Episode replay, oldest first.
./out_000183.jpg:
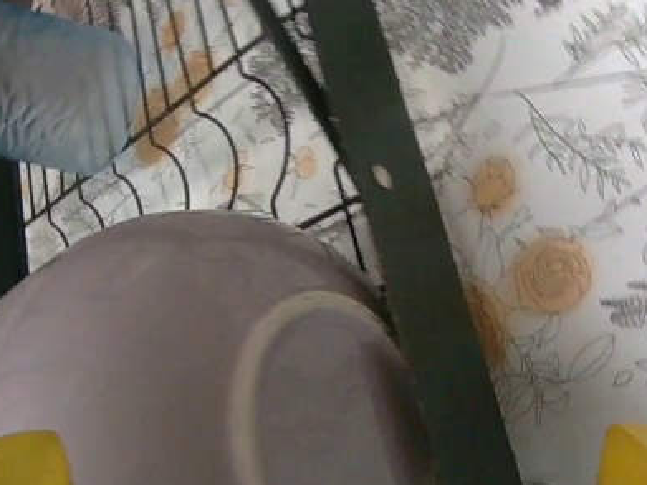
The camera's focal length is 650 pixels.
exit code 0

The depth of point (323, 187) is 29.0 cm.
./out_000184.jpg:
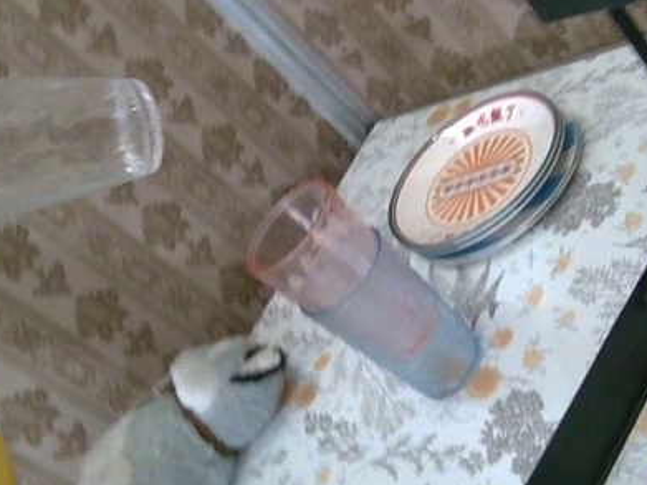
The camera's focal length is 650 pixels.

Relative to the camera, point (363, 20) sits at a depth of 85.8 cm.
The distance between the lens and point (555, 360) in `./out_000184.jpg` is 47.1 cm.
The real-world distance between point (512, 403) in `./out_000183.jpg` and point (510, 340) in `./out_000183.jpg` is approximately 2.2 cm.
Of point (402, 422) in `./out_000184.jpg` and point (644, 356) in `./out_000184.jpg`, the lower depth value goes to point (644, 356) in `./out_000184.jpg`.
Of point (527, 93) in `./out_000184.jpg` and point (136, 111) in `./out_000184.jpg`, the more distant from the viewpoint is point (527, 93) in `./out_000184.jpg`.
